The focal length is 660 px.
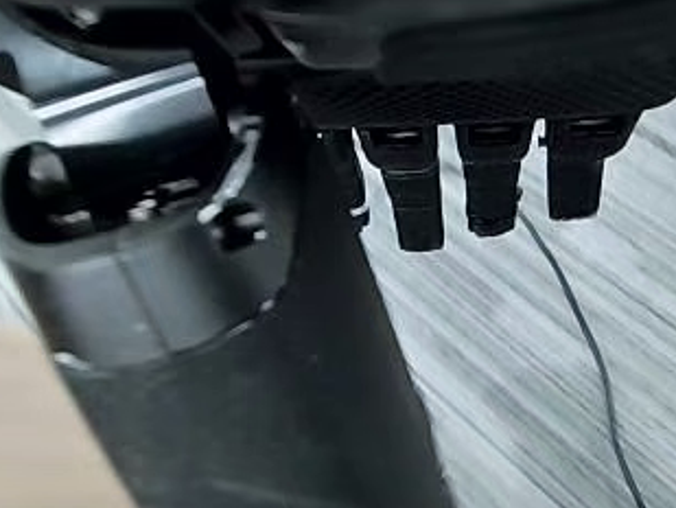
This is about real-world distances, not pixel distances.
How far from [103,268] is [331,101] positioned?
26mm

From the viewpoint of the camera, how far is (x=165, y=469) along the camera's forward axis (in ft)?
0.224

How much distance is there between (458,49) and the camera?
2.15 inches

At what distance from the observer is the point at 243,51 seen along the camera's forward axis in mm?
58

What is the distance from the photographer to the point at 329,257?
0.220 feet

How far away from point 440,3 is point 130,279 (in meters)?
0.035

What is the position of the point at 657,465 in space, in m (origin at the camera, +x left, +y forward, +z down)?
(-0.250, 0.481, 0.166)

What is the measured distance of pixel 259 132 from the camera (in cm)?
6.3

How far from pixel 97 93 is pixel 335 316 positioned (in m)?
0.030

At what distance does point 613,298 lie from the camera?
533 mm

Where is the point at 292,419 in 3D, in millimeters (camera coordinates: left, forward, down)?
(4, 67, 17)

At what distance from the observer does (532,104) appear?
0.068m

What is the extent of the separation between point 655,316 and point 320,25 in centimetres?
53.9

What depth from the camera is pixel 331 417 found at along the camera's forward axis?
0.226 ft

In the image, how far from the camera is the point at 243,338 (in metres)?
0.061

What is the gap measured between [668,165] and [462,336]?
23.6 cm

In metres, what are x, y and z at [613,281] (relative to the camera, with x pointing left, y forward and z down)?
(-0.236, 0.537, 0.023)
